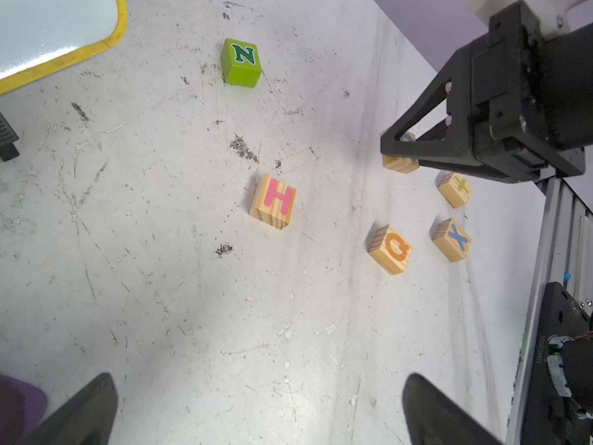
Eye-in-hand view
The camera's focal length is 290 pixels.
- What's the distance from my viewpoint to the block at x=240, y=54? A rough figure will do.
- about 24 centimetres
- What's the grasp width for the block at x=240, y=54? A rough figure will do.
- about 3 centimetres
